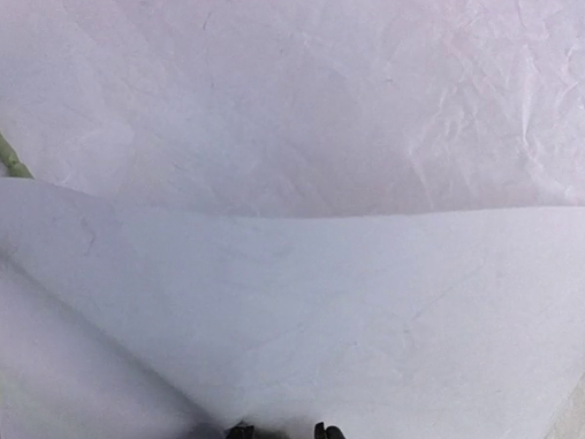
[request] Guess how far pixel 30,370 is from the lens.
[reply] 7.7 cm
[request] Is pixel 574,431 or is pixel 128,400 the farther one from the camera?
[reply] pixel 574,431
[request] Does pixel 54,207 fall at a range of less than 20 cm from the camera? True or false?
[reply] true
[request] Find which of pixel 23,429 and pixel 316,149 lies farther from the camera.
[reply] pixel 316,149
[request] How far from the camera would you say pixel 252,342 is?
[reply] 10.3 cm
